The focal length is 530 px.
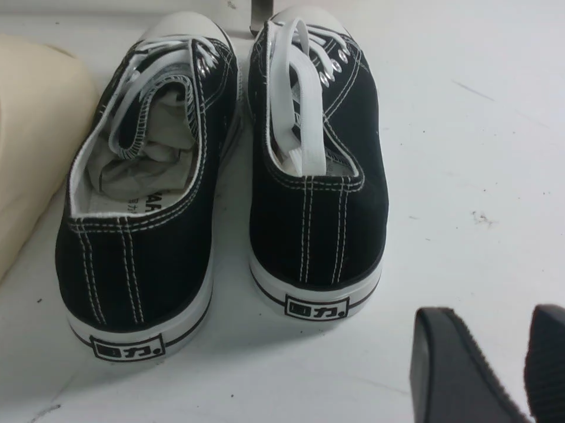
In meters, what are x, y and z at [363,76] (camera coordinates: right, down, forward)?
(0.045, -0.076, 0.302)

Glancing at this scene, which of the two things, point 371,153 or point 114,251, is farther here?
point 371,153

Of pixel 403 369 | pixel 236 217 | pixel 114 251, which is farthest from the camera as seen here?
pixel 236 217

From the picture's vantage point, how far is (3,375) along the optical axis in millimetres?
238

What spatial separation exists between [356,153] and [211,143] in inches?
2.72

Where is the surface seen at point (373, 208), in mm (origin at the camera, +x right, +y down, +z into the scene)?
(36, -1, 211)

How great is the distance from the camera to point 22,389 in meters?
0.234

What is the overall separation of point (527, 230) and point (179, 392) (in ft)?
0.717

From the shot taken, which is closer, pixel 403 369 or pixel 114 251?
pixel 114 251

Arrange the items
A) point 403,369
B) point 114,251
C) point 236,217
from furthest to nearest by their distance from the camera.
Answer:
1. point 236,217
2. point 403,369
3. point 114,251

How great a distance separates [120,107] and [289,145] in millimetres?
91

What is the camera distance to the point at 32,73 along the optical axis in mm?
324

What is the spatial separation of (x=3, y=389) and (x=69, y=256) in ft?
0.263

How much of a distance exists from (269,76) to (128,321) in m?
0.132

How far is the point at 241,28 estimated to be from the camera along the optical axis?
0.502m

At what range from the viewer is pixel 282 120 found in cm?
25.2

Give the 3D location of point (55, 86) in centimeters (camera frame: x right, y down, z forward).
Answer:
(-14.5, -8.0, 34.2)

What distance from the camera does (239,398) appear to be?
23.4cm

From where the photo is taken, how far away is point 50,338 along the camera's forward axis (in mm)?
253

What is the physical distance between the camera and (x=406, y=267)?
293mm

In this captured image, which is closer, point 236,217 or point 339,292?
point 339,292

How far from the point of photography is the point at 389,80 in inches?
17.32

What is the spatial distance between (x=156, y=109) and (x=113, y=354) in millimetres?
127
